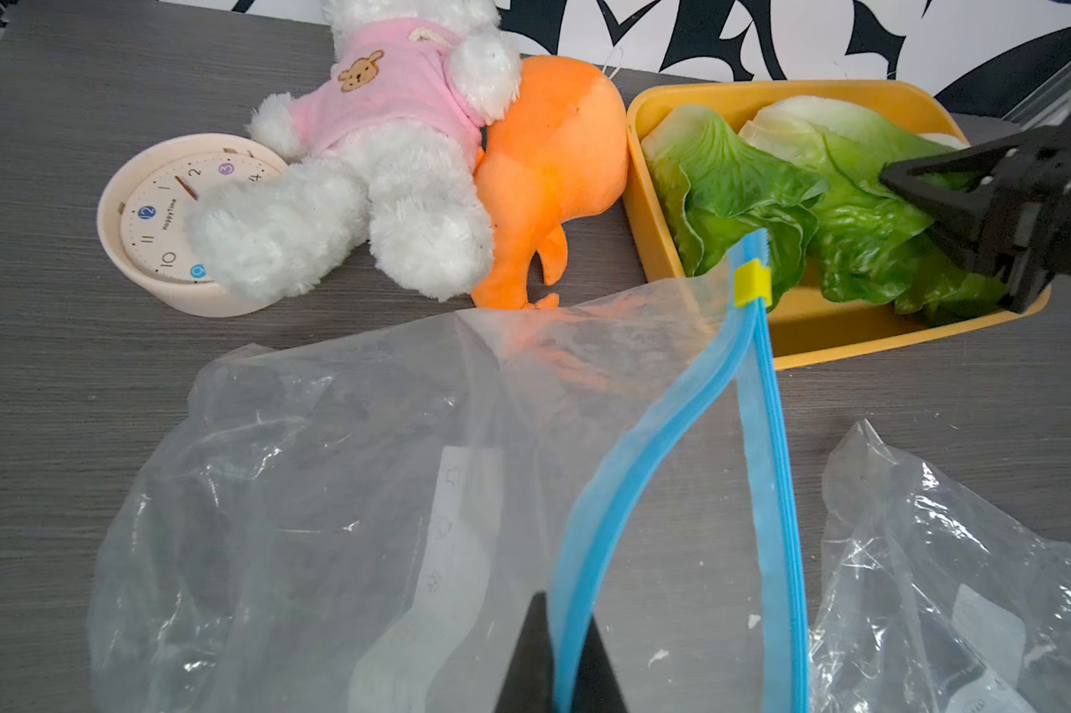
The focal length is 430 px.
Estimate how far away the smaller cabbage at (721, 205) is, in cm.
30.4
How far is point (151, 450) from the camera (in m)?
0.27
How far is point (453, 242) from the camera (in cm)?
22.7
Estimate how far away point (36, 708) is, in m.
0.22
